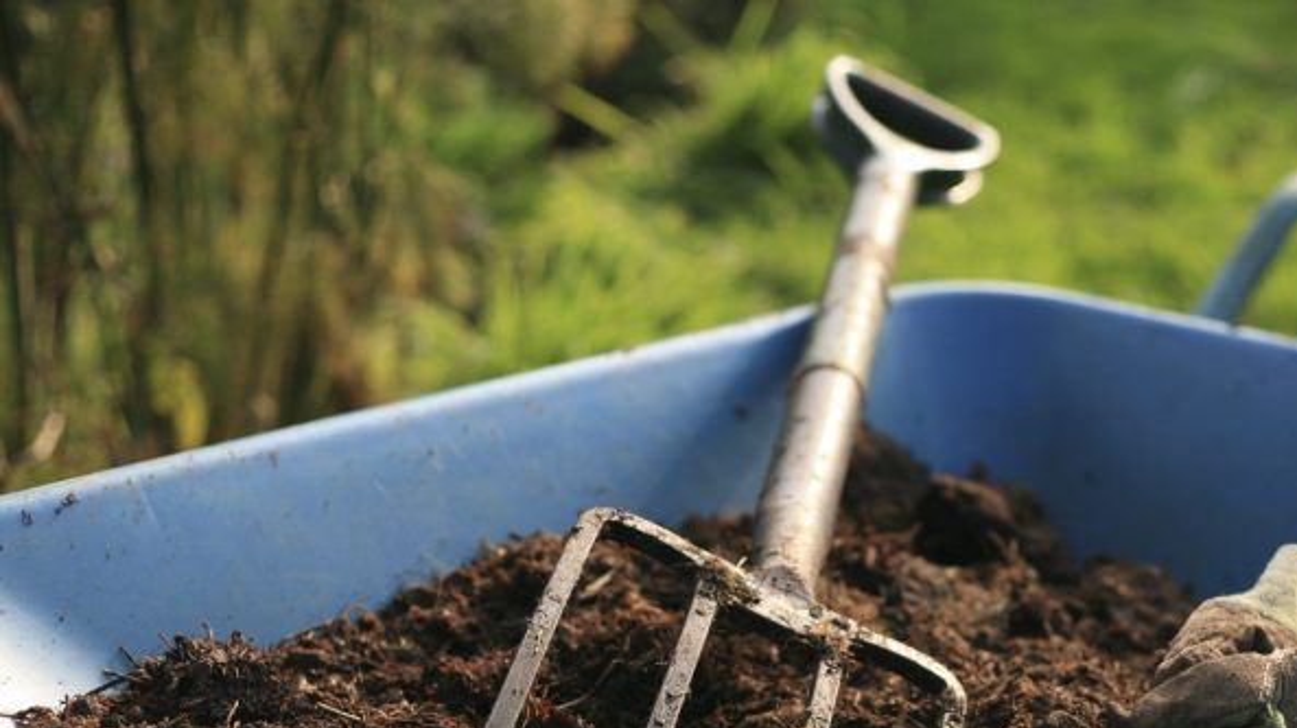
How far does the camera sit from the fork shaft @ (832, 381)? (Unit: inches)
77.3 in
